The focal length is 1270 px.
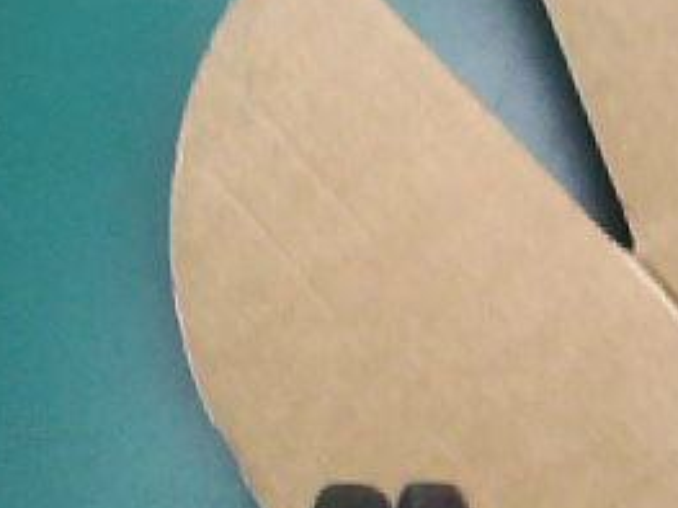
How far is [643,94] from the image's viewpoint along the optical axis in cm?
25.3

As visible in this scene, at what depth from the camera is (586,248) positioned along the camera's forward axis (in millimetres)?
248

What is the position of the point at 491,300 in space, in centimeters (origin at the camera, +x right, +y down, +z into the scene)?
(3.0, 0.9, 25.3)

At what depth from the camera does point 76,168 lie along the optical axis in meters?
0.29

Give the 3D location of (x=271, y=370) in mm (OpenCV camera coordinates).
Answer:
(-14, 24, 269)

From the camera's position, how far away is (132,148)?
292mm

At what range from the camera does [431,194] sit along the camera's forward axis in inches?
10.16

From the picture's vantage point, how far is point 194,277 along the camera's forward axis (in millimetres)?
277

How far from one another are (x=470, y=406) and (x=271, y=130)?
0.07 m

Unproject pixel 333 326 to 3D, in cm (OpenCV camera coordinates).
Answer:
(-0.1, 1.5, 26.3)

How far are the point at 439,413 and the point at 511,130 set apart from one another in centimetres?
7.0

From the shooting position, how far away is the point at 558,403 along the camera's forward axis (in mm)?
247

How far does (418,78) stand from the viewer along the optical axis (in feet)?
0.86

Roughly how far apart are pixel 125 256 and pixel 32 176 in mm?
28

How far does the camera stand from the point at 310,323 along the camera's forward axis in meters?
0.27

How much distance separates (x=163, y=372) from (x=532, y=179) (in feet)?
0.31

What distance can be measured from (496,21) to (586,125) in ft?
0.10

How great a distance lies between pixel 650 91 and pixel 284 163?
3.02 inches
